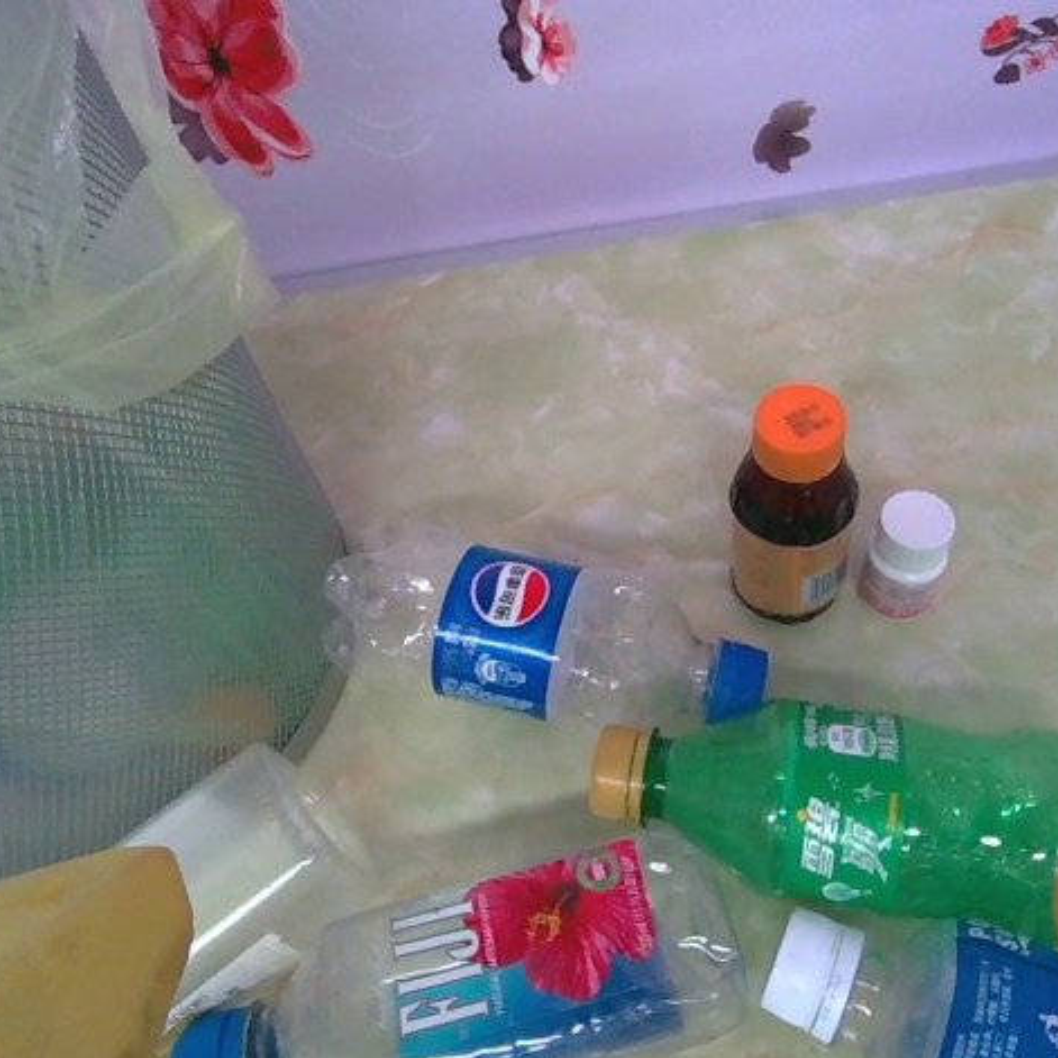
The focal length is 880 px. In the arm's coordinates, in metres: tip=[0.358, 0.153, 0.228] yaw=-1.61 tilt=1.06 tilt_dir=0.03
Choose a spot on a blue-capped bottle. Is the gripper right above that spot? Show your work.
Blue-capped bottle: at (540, 639)
Where the gripper would land: (706, 1052)
Error right in the picture ≈ -0.044 m
Error up in the picture ≈ 0.118 m
Picture right, in the arm's axes = (cos(yaw), sin(yaw)) = (cos(-1.61), sin(-1.61)) = (-0.039, -0.999)
Picture up, in the arm's axes = (-sin(yaw), cos(yaw)) = (0.999, -0.039)
Move = error right × picture right + error up × picture up = -0.044 × (-0.039, -0.999) + 0.118 × (0.999, -0.039) = (0.120, 0.039) m
New position = tip + move = (0.358, 0.153) + (0.120, 0.039) = (0.478, 0.192) m
Length of the move = √(0.120² + 0.039²) = 0.126 m
Lined up (within 0.02 m)? 0.126 ≥ 0.02, so no
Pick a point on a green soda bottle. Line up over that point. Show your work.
Green soda bottle: at (859, 809)
Where the gripper would land: (706, 1052)
Error right in the picture ≈ 0.049 m
Error up in the picture ≈ 0.055 m
Picture right, in the arm's axes = (cos(yaw), sin(yaw)) = (cos(-1.61), sin(-1.61)) = (-0.039, -0.999)
Picture up, in the arm's axes = (-sin(yaw), cos(yaw)) = (0.999, -0.039)
Move = error right × picture right + error up × picture up = 0.049 × (-0.039, -0.999) + 0.055 × (0.999, -0.039) = (0.053, -0.051) m
New position = tip + move = (0.358, 0.153) + (0.053, -0.051) = (0.411, 0.102) m
Length of the move = √(0.053² + (-0.051)²) = 0.074 m
Lined up before moving (within 0.02 m)? 0.074 ≥ 0.02, so no
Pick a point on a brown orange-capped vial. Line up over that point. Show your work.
Brown orange-capped vial: at (794, 484)
Where the gripper would land: (706, 1052)
Error right in the picture ≈ 0.043 m
Error up in the picture ≈ 0.152 m
Picture right, in the arm's axes = (cos(yaw), sin(yaw)) = (cos(-1.61), sin(-1.61)) = (-0.039, -0.999)
Picture up, in the arm's axes = (-sin(yaw), cos(yaw)) = (0.999, -0.039)
Move = error right × picture right + error up × picture up = 0.043 × (-0.039, -0.999) + 0.152 × (0.999, -0.039) = (0.150, -0.049) m
New position = tip + move = (0.358, 0.153) + (0.150, -0.049) = (0.508, 0.104) m
Length of the move = √(0.150² + (-0.049)²) = 0.158 m
Lined up before moving (within 0.02 m)? 0.158 ≥ 0.02, so no
